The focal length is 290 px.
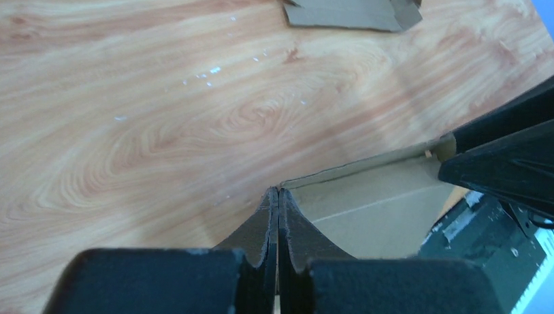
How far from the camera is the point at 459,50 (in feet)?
1.227

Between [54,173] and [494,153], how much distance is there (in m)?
0.251

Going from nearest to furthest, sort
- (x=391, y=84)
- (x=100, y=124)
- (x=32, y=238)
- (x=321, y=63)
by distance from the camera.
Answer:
(x=32, y=238) < (x=100, y=124) < (x=321, y=63) < (x=391, y=84)

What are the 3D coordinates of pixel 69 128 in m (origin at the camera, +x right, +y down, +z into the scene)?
(-0.130, -0.018, 0.185)

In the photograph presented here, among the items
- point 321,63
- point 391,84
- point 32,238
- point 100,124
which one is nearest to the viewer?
point 32,238

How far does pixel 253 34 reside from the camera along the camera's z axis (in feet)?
0.842

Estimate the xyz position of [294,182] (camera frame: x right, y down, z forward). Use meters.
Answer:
(0.009, 0.014, 0.158)

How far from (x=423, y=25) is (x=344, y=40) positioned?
134 millimetres

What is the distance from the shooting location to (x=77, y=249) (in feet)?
0.564

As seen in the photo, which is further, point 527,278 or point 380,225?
point 527,278

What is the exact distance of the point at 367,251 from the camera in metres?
0.177

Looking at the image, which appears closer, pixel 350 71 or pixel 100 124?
pixel 100 124

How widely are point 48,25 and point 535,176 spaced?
12.04 inches

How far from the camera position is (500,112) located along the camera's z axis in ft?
0.583

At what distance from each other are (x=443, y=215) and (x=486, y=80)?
213 millimetres

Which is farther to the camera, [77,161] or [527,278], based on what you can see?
[527,278]

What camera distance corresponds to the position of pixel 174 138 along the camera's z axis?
0.685 ft

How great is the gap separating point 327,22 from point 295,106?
0.101 metres

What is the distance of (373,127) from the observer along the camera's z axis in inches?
11.21

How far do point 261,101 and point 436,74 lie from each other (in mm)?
230

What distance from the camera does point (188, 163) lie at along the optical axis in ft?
0.684

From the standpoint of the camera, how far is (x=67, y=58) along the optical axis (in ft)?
0.637

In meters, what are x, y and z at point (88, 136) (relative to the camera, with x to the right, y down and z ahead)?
(-0.120, -0.013, 0.188)
